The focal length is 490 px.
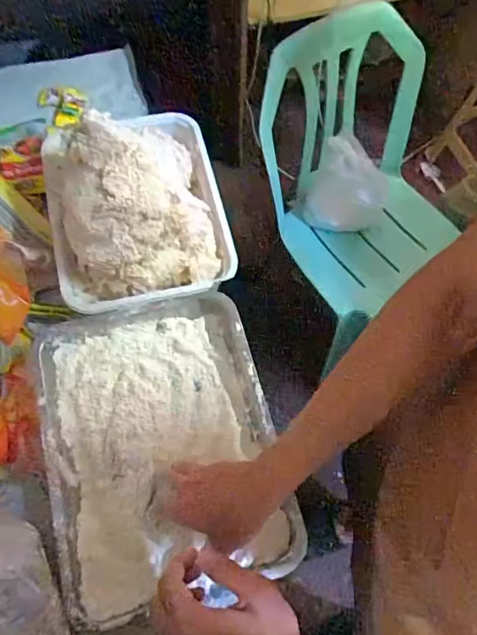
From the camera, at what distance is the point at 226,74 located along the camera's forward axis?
1.475 metres

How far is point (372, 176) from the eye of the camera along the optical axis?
103.9 cm

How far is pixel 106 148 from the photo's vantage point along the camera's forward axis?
0.558m

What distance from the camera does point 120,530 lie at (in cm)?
55.3

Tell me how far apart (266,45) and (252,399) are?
1.148 metres

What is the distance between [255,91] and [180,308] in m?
1.144

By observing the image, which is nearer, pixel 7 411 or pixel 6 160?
pixel 7 411

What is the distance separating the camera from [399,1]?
1235 millimetres

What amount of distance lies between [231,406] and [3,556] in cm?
29.4

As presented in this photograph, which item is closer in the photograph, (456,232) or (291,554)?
(291,554)

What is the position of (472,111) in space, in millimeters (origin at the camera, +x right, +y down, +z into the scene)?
(740, -654, 1565)

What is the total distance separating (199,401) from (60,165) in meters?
0.342

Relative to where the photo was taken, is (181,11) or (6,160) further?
(181,11)

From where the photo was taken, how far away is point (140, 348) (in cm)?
65.7

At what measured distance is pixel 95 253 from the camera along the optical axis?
1.977 feet

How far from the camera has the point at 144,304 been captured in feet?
2.093

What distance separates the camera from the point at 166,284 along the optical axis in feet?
2.162

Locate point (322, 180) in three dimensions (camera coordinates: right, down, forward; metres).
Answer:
(0.185, -0.302, 1.086)

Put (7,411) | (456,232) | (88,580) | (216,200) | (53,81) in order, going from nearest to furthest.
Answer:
(88,580) → (7,411) → (216,200) → (53,81) → (456,232)

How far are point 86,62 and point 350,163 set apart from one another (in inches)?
21.00

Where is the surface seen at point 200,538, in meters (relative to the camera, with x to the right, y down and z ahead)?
(-0.041, 0.235, 0.526)

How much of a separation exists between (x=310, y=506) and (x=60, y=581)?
0.270m

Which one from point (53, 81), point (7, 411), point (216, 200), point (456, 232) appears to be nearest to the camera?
point (7, 411)
